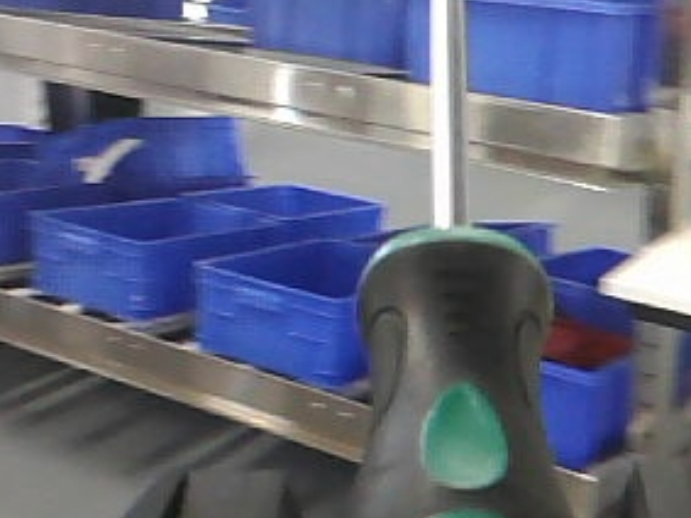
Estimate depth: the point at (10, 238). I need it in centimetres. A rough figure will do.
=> 255cm
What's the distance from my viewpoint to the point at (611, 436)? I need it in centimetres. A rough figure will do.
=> 175cm
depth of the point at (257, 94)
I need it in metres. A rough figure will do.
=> 1.84m
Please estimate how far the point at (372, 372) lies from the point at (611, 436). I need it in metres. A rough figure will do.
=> 1.66m
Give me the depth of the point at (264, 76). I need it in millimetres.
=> 1829mm
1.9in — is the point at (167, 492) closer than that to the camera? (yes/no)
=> no
